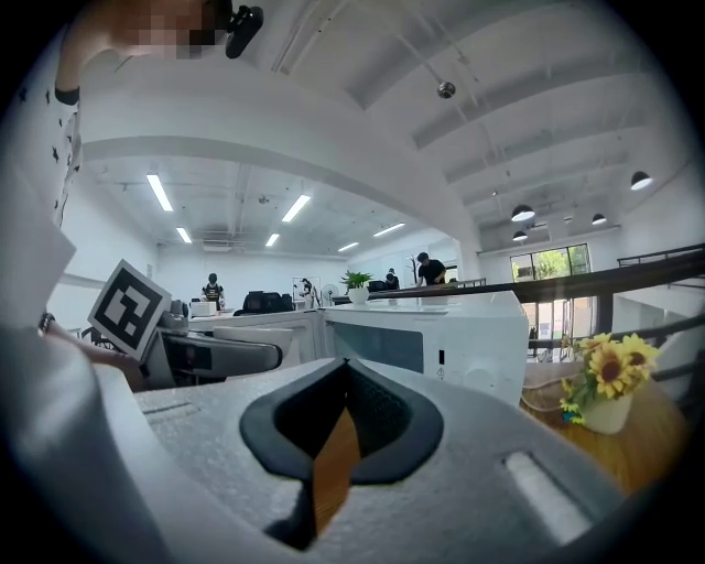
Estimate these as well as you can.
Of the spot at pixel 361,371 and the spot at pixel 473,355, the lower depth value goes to the spot at pixel 361,371.
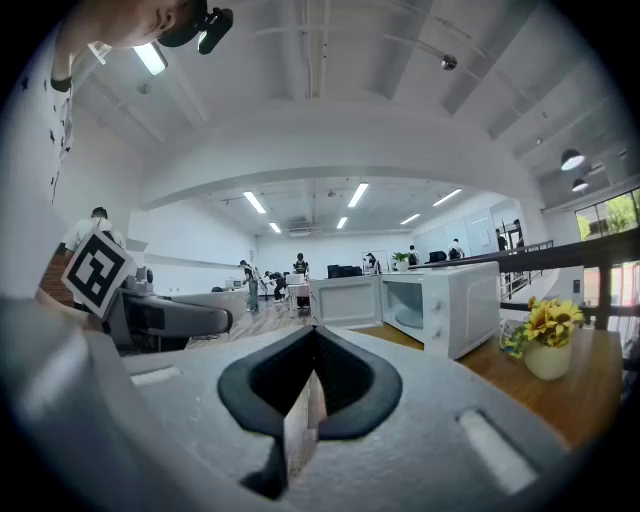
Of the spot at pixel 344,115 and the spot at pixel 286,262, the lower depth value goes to the spot at pixel 344,115.
